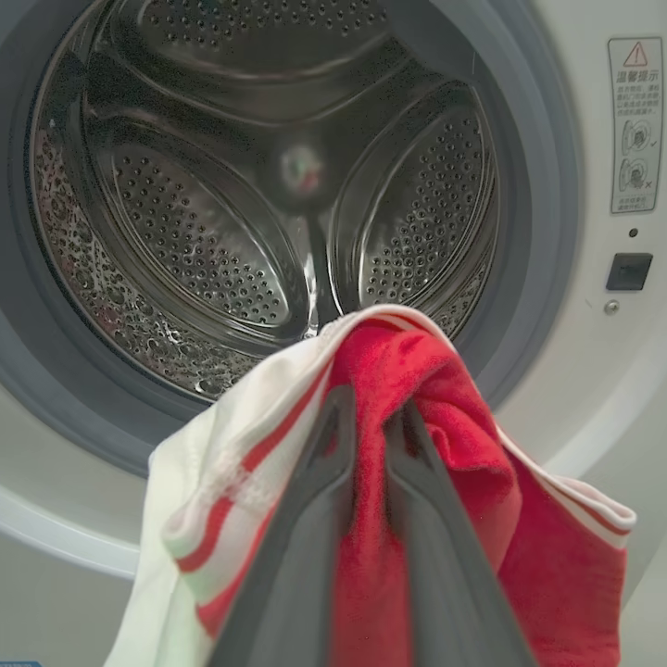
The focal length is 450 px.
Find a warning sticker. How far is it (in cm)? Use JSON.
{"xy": [634, 54], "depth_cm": 19.0}
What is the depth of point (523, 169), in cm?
21.1
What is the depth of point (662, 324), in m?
0.25
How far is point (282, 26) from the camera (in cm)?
42.5
